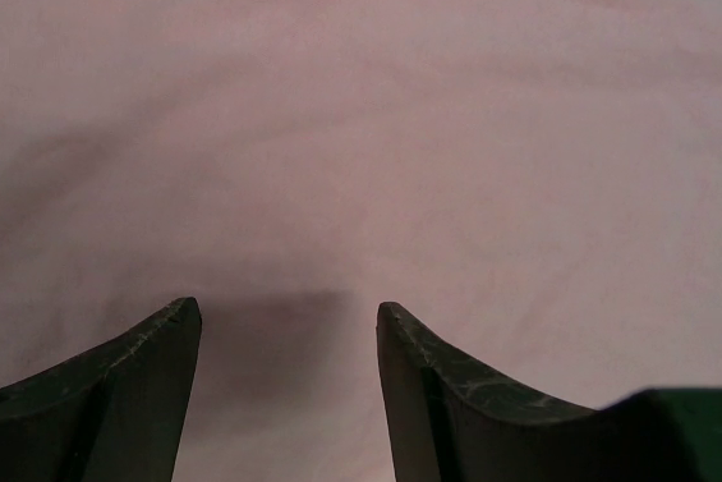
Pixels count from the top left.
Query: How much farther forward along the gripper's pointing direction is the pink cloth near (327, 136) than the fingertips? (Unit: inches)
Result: About 2.1in
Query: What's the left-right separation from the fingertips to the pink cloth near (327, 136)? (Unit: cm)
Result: Right by 1.3cm
